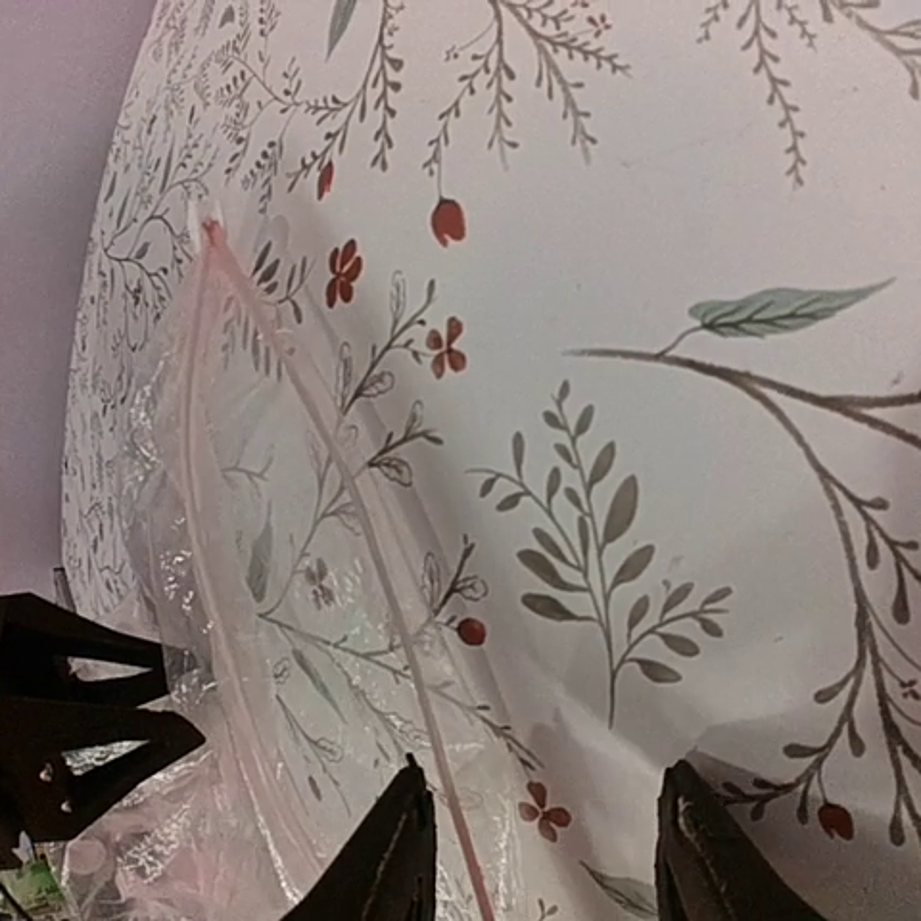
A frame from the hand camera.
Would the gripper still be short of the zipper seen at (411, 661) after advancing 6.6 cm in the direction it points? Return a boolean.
False

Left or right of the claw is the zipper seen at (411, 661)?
left

